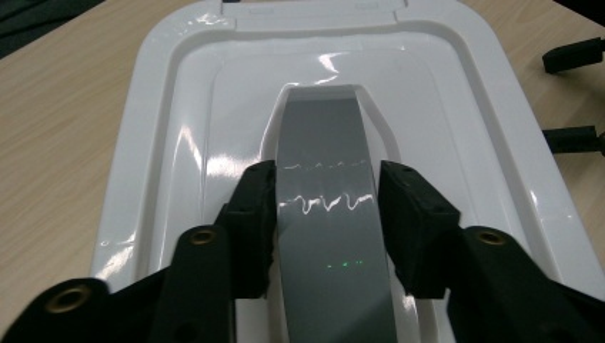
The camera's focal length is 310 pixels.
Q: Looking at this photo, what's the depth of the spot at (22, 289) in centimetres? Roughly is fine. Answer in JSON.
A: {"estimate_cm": 22}
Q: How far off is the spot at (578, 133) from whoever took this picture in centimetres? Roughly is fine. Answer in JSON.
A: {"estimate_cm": 25}
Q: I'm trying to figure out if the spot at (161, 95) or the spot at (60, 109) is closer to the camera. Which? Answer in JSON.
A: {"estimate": "spot at (161, 95)"}
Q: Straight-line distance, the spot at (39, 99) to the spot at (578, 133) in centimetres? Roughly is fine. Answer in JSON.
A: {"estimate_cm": 48}
